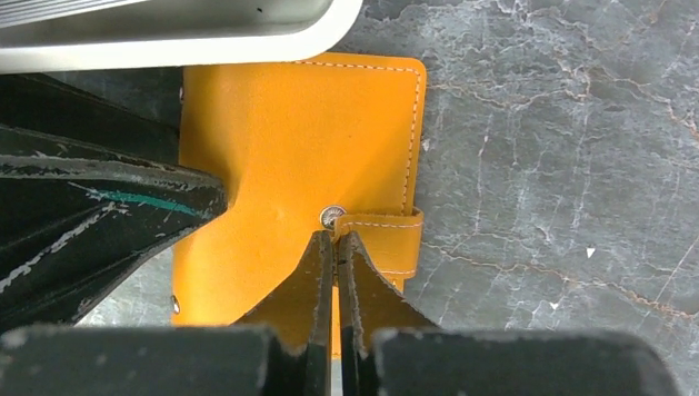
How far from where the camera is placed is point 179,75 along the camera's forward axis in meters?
0.16

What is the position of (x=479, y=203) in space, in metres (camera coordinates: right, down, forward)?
(0.046, 0.002, 0.169)

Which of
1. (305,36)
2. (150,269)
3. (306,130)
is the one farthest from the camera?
(150,269)

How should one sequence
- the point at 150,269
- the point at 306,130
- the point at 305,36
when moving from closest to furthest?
the point at 305,36 < the point at 306,130 < the point at 150,269

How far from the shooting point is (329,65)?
146 millimetres

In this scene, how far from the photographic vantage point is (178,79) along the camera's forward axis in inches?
6.21

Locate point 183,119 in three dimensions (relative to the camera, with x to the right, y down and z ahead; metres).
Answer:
(-0.054, -0.025, 0.154)

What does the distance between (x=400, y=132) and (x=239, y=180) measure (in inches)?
2.08

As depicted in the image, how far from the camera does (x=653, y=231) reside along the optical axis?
0.17m

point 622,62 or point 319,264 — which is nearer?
point 319,264

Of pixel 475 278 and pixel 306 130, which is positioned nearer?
pixel 306 130

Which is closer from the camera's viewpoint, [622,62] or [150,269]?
[622,62]

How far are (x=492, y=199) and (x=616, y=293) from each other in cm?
6.1

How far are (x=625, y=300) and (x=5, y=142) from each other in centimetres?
19.7

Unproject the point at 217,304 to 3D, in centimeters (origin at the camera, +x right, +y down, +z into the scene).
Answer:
(-4.5, 3.6, 16.2)

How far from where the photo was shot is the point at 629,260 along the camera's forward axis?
0.17m

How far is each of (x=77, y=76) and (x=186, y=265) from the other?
0.07 m

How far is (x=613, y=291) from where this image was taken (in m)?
0.18

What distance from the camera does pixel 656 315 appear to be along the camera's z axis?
182 millimetres

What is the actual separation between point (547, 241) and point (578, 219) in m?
0.01

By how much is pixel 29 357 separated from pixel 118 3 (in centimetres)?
8.8

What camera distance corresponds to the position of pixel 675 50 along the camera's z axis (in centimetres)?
15.5

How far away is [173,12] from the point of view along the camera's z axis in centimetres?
11.1
